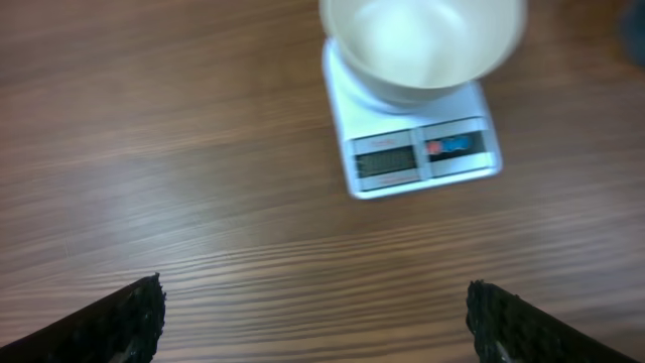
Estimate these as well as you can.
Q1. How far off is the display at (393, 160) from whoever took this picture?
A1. 33.3 centimetres.

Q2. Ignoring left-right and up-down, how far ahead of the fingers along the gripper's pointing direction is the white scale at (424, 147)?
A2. 24.5 centimetres.

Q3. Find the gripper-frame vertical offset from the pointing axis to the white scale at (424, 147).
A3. Down: 4.3 centimetres.

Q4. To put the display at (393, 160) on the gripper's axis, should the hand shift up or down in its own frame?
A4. Down.

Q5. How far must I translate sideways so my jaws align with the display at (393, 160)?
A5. Right: 7.2 centimetres.

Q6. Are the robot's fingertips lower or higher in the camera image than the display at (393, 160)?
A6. Lower.

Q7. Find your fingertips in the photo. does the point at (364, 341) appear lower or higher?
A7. Lower.

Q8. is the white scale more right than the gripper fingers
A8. Yep.

